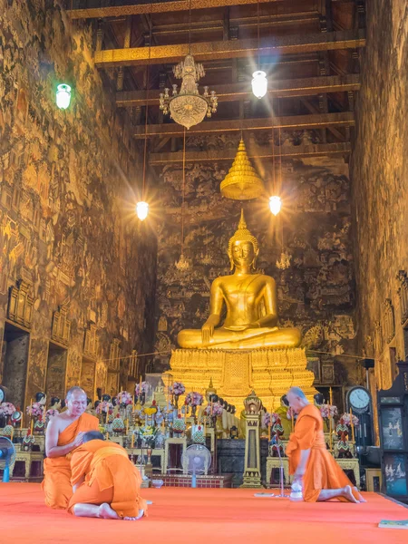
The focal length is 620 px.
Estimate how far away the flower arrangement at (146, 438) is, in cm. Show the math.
Edges: (147, 424), (147, 447)
Real size ≈ 23.3 cm
Size in the image = 447 − 424 = 23 px
Depth = focal length × real size ÷ size in the image = 620 × 23.3 ÷ 23 = 628.1 cm
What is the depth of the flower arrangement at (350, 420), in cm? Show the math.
Edges: (339, 419), (359, 419)
Real size ≈ 19.2 cm
Size in the image = 359 − 339 = 20 px
Depth = focal length × real size ÷ size in the image = 620 × 19.2 ÷ 20 = 595.2 cm
